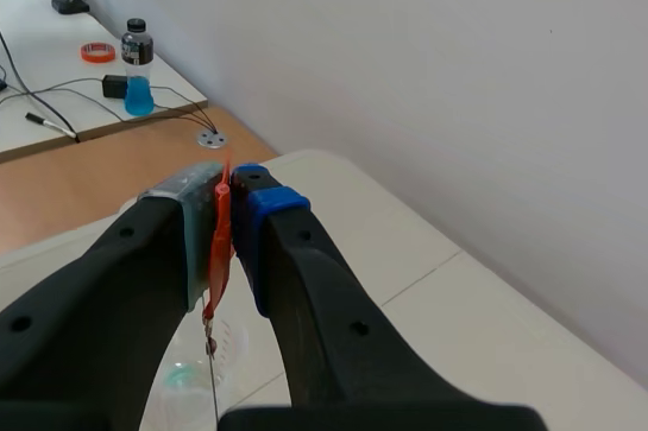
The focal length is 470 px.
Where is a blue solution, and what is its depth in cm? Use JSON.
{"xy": [139, 102], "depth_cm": 112.9}
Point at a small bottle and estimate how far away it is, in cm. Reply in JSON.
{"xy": [137, 42], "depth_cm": 101.5}
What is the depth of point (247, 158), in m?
1.07
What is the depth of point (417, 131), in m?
0.77
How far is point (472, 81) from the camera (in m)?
0.67
